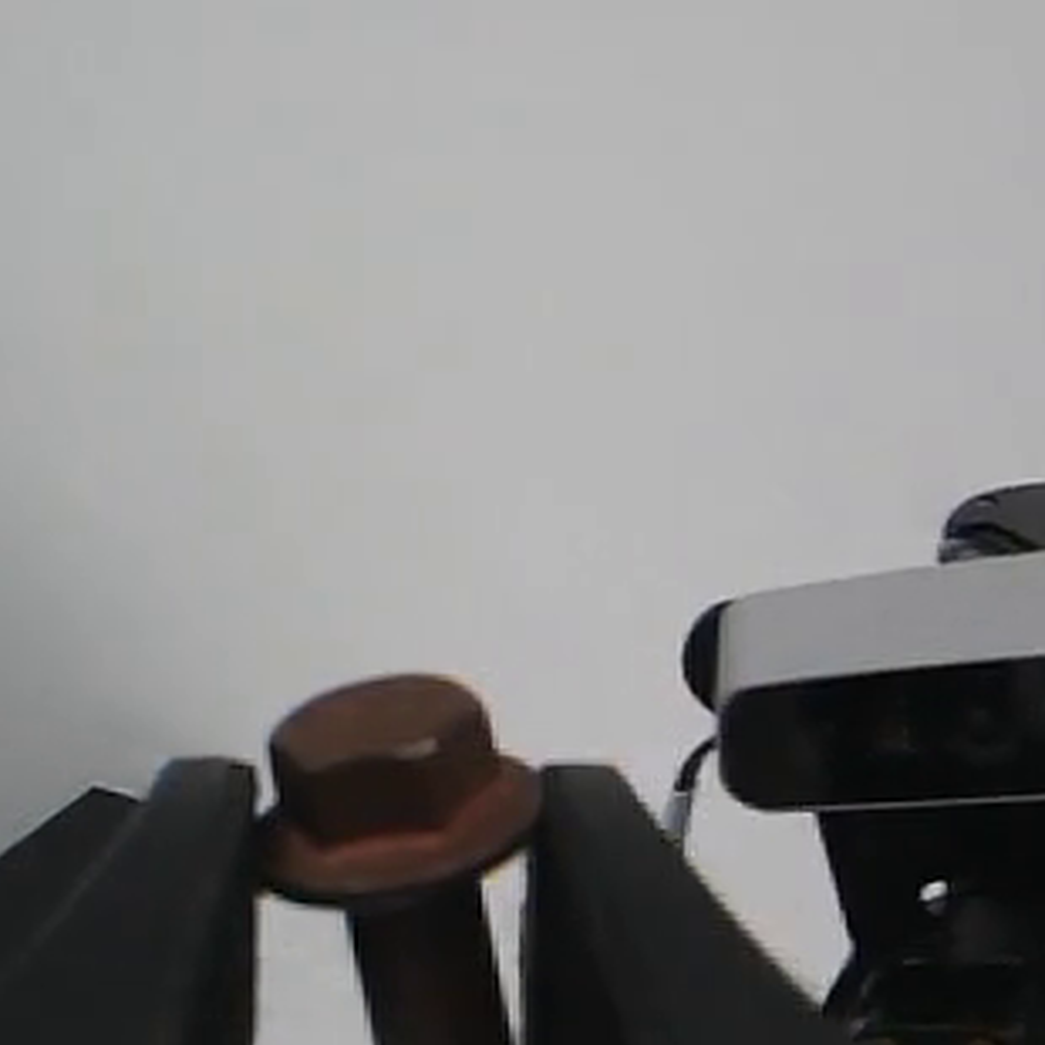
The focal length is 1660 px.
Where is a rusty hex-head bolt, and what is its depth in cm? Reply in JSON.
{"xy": [399, 790], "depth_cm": 10.6}
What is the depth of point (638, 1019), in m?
0.083
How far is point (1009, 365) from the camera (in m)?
0.628
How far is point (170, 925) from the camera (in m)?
0.091
